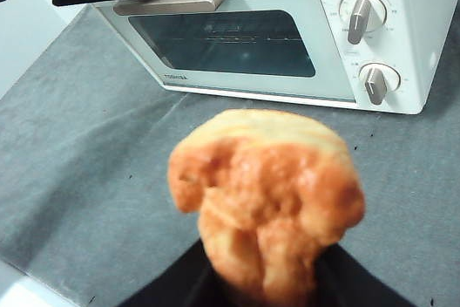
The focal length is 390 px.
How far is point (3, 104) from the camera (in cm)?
81.4
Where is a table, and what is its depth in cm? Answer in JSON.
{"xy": [448, 214], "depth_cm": 34.0}
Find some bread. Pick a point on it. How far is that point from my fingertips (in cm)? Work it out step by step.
Where the fingertips would meet: pixel (266, 229), depth ≈ 12.3 cm
Bread: pixel (267, 198), depth ≈ 8.3 cm
Forward = object depth - fingertip depth = 8.3 - 12.3 = -4.0 cm
Right of the fingertips ≈ 0.0 cm
Down from the fingertips ≈ -1.6 cm
Distance = sqrt(forward^2 + right^2 + down^2) = sqrt((-4.0)^2 + 0.0^2 + (-1.6)^2) = 4.3 cm
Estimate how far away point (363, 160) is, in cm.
40.4
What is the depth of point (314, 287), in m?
0.09
